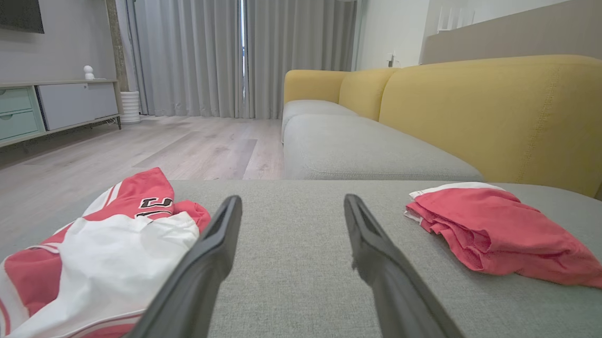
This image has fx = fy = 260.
**Which has the larger distance to the camera, the surface at (372,82) or the surface at (400,70)?**
The surface at (372,82)

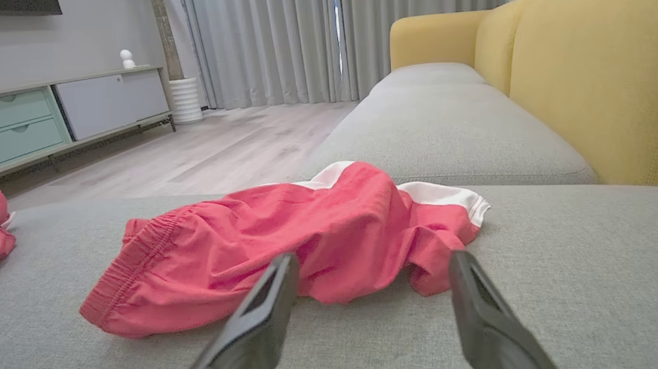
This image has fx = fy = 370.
**Which has the larger distance to the camera, the surface at (210,245) or the surface at (13,44)?**
The surface at (13,44)

